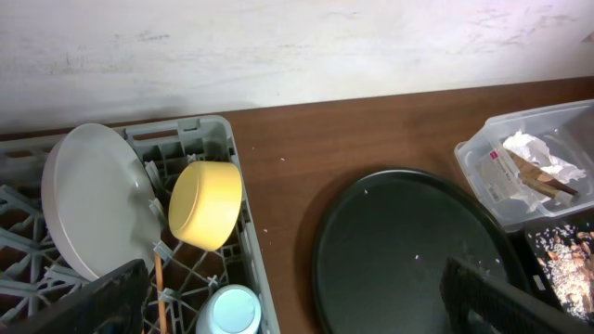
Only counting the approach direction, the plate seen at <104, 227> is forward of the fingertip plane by 20.0 centimeters.
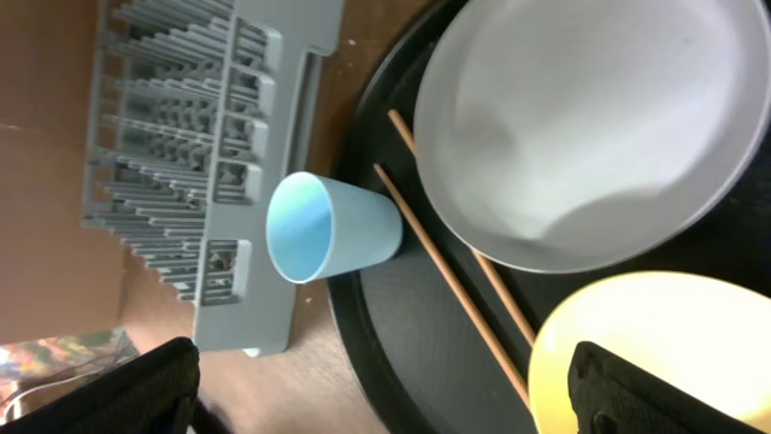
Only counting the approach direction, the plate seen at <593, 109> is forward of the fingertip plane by 15.6 centimeters.
